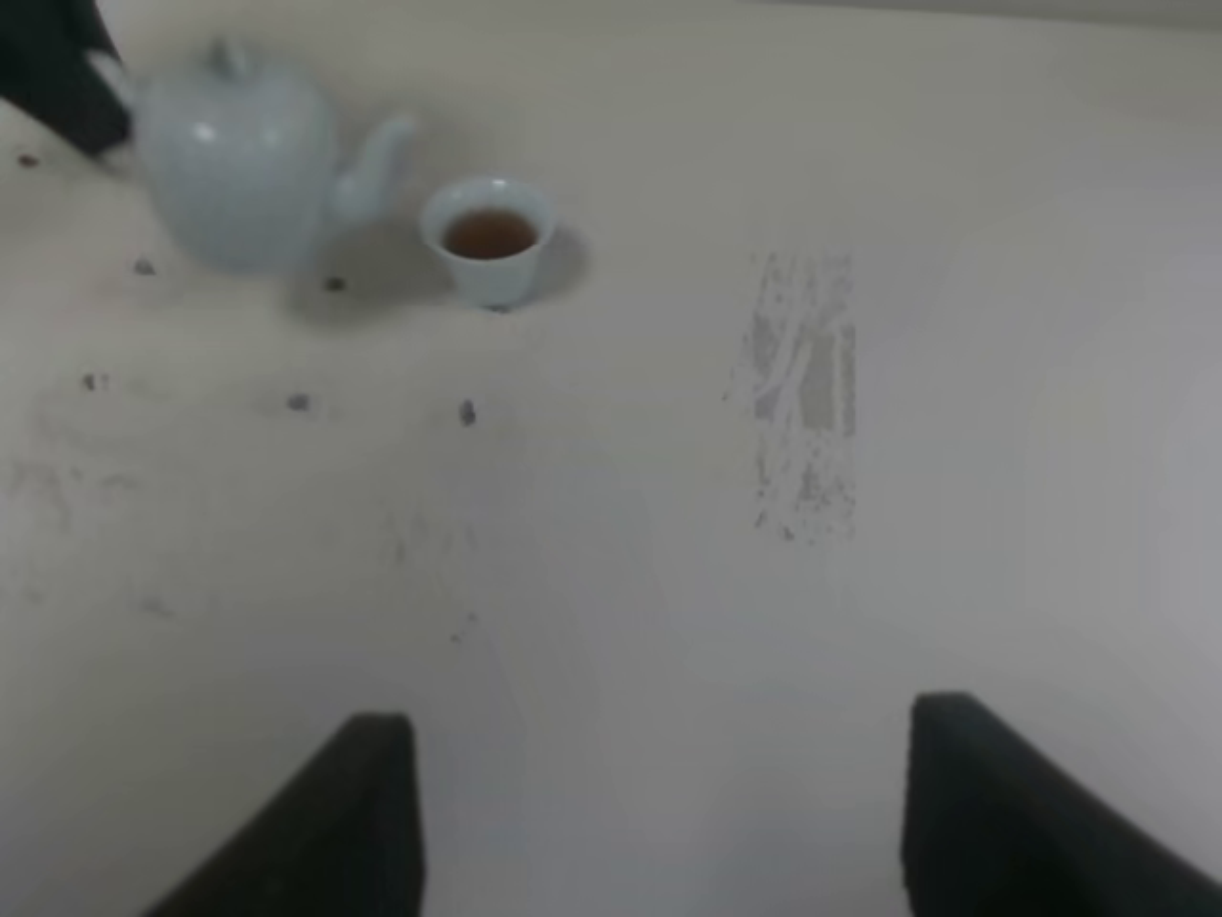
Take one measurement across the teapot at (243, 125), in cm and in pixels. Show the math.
Physical size ≈ 7.8 cm
Opposite edges: (187, 249), (274, 58)
Size in pixels = √((274 − 187)² + (249 − 58)²) = 210 px
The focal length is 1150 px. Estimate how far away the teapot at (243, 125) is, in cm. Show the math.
Distance = focal length × physical size / size in pixels = 1150 × 7.8 / 210 = 42.7 cm
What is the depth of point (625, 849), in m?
0.375
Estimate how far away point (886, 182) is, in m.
0.591
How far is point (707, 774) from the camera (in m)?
0.390
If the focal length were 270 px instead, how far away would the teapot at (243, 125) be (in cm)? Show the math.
Distance = focal length × physical size / size in pixels = 270 × 7.8 / 210 = 10.0 cm
